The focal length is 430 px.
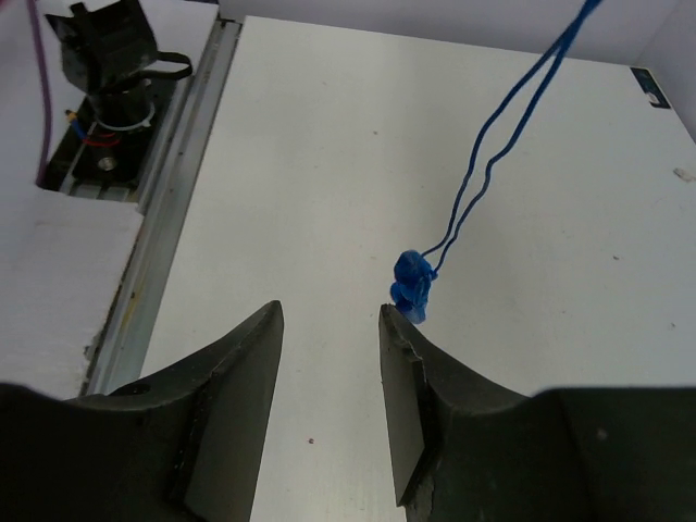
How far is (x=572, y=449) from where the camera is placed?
1.32 inches

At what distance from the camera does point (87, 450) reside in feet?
0.141

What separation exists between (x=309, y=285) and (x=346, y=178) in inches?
6.09

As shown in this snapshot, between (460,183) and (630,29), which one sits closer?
(460,183)

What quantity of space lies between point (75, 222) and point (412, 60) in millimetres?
526

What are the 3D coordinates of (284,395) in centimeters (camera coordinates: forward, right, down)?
(36.6, -5.5, 11.0)

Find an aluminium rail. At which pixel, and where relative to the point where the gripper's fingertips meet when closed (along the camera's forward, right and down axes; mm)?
(163, 207), offset (314, -196, -83)

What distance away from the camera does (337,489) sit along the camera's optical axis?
33.1 cm

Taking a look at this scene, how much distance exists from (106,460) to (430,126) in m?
0.595

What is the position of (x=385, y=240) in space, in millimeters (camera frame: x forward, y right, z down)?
(469, 41, -29)

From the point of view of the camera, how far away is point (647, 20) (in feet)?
2.312

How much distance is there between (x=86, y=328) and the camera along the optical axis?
37.5 cm

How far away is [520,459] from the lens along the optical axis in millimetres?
43

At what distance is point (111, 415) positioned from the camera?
0.043m

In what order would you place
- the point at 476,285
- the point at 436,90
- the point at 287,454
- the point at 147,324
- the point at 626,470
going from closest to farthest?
the point at 626,470 → the point at 287,454 → the point at 147,324 → the point at 476,285 → the point at 436,90

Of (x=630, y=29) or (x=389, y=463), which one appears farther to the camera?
(x=630, y=29)

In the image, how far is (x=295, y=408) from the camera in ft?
1.185

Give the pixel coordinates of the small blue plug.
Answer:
(411, 288)

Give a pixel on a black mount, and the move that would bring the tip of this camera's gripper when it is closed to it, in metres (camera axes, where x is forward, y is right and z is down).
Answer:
[108, 65], offset (0.254, -0.224, -0.210)

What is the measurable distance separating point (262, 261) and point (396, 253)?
14.2 cm
